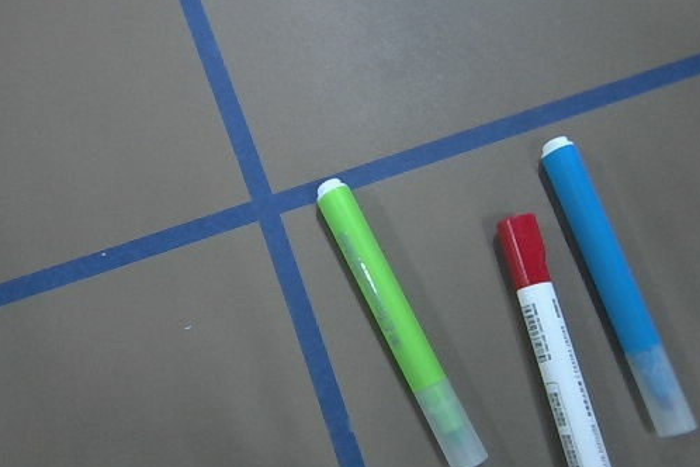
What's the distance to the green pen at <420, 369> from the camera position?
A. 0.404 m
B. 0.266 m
B
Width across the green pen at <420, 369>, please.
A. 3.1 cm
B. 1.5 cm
B
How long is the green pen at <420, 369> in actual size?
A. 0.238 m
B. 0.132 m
B
